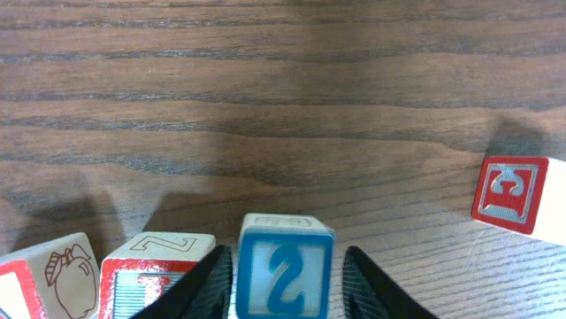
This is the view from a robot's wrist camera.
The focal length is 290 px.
Prompt: tool tip to the blue block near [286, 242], in tool frame
Response: Right: 1 mm, up: 10 mm, back: 2 mm

